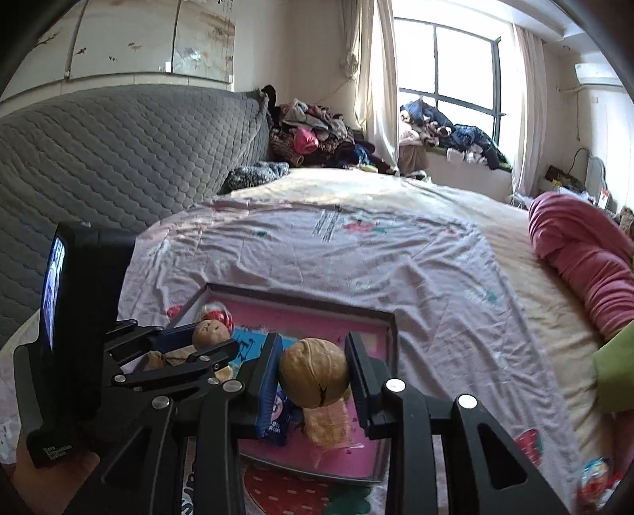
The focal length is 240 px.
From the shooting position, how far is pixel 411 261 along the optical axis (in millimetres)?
467

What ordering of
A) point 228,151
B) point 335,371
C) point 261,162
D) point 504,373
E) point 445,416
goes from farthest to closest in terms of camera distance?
point 261,162, point 228,151, point 504,373, point 335,371, point 445,416

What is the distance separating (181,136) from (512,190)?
2964 mm

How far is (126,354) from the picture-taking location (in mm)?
131

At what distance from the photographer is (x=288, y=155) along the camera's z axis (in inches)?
58.48

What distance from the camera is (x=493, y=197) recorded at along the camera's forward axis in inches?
80.25

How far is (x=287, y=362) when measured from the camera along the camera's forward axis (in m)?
0.097

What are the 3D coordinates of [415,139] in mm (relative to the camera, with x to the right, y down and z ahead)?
(1009, -1377, 1999)

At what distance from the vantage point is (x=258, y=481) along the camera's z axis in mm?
168

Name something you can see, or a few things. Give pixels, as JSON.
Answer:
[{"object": "foil-wrapped ball", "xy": [596, 481]}]

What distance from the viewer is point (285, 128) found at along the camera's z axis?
5.076 ft

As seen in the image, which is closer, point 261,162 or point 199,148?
point 199,148

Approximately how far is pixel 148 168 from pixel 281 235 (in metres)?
0.600

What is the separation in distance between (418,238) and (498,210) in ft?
2.656

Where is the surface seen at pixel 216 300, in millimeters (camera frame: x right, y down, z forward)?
(-163, 39, 380)

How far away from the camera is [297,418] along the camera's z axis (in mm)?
229

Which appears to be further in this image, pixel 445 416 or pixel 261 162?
pixel 261 162

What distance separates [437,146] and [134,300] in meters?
2.739
